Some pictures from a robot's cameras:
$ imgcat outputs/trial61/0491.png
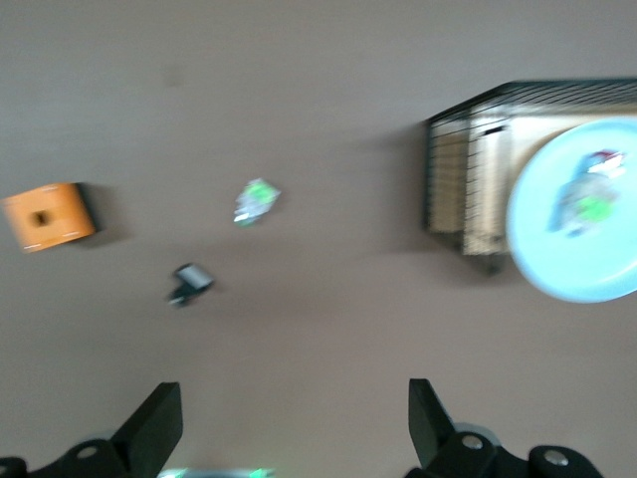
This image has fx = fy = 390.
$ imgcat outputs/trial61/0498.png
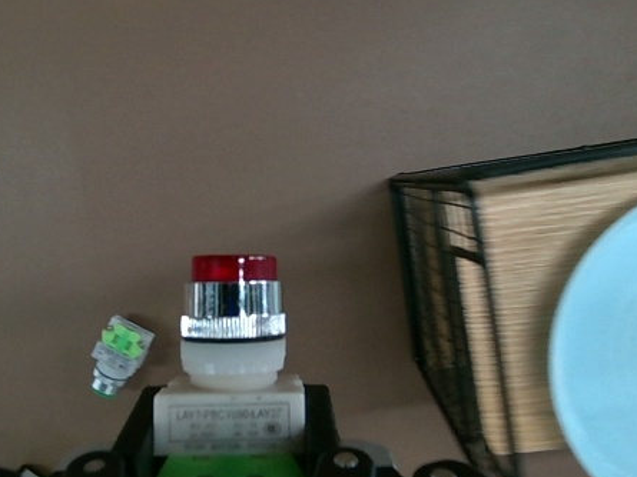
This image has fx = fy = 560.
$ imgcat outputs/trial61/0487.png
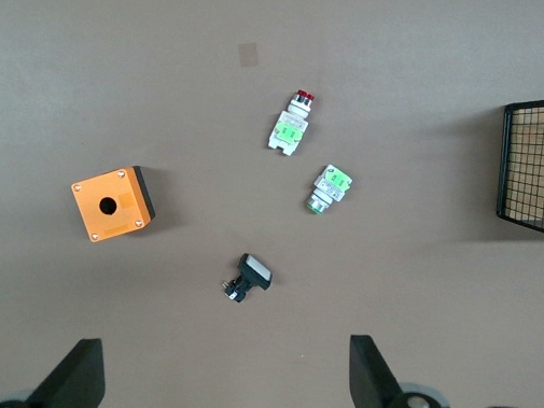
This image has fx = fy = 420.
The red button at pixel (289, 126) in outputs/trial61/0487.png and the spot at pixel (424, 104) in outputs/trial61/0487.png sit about 19.0 cm from each other.
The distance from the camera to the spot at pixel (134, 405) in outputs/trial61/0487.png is 62.2 cm.
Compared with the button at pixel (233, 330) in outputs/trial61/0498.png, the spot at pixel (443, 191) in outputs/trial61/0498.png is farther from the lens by 16.7 cm.
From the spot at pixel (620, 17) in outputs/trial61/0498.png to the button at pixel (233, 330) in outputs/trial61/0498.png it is 44.3 cm.
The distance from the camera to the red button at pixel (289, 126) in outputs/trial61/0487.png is 53.6 cm.
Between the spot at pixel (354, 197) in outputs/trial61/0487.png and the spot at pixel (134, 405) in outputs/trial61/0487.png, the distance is 44.7 cm.
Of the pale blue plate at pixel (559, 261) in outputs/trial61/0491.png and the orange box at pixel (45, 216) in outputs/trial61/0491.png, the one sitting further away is the orange box.
